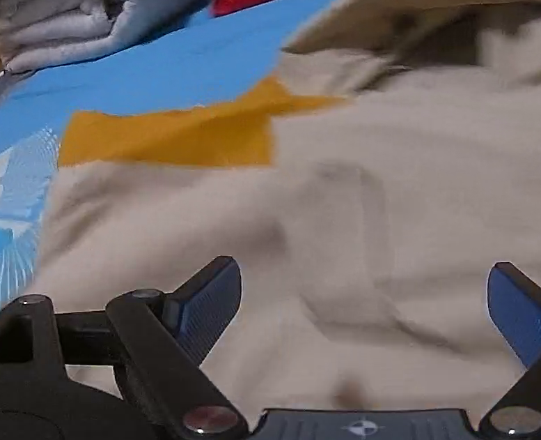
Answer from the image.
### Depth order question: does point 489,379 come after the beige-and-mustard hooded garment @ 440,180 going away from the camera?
No.

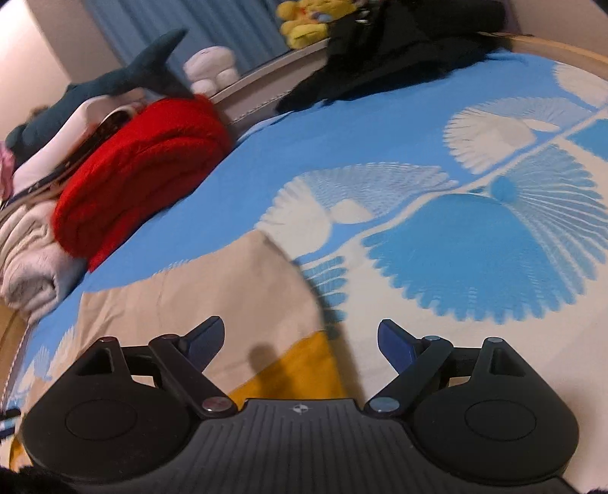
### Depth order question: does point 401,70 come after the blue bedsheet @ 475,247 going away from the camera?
Yes.

